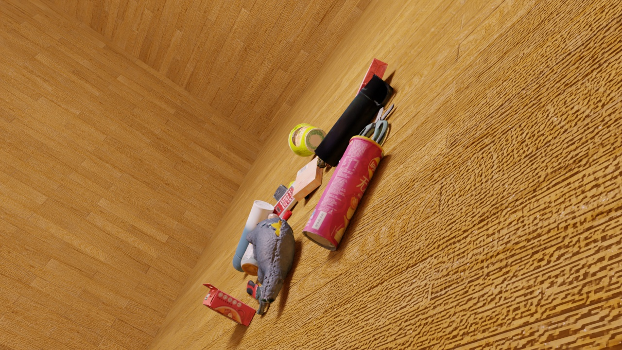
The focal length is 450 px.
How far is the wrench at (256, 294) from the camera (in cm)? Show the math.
Opposite edges: (248, 280), (264, 312)
Physical size across the view ≈ 8.6 cm
Size in pixels = √((264 − 248)² + (312 − 280)²) = 36 px
Depth = focal length × physical size ÷ size in pixels = 450 × 8.6 ÷ 36 = 107.5 cm
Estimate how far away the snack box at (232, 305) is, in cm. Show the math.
Opposite edges: (203, 284), (254, 314)
Physical size across the view ≈ 14.1 cm
Size in pixels = √((254 − 203)² + (314 − 284)²) = 59 px
Depth = focal length × physical size ÷ size in pixels = 450 × 14.1 ÷ 59 = 107.5 cm
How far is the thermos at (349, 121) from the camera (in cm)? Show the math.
Opposite edges: (385, 81), (318, 165)
Physical size across the view ≈ 26.5 cm
Size in pixels = √((385 − 318)² + (165 − 81)²) = 107 px
Depth = focal length × physical size ÷ size in pixels = 450 × 26.5 ÷ 107 = 111.4 cm
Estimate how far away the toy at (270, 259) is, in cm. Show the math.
Opposite edges: (259, 222), (275, 298)
Physical size across the view ≈ 17.9 cm
Size in pixels = √((275 − 259)² + (298 − 222)²) = 78 px
Depth = focal length × physical size ÷ size in pixels = 450 × 17.9 ÷ 78 = 103.3 cm
